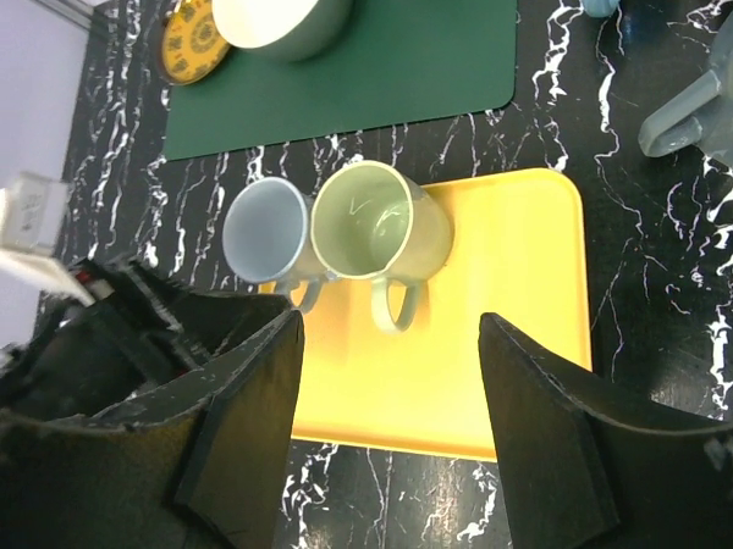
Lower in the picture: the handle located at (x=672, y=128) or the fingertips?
The fingertips
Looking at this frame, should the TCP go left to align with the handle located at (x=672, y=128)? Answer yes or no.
No
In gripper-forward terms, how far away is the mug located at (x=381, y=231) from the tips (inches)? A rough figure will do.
8 inches
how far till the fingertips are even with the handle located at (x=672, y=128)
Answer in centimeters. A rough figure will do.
18 centimeters
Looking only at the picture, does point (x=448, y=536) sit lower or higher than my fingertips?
Lower
